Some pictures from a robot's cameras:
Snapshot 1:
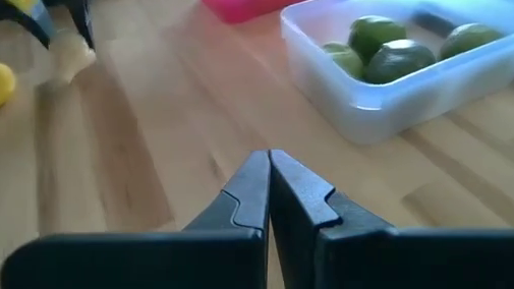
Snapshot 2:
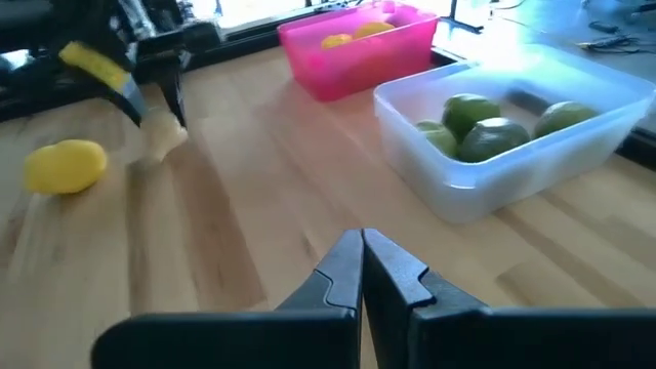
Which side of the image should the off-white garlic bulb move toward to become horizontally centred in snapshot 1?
Right
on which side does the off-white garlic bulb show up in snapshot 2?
Left
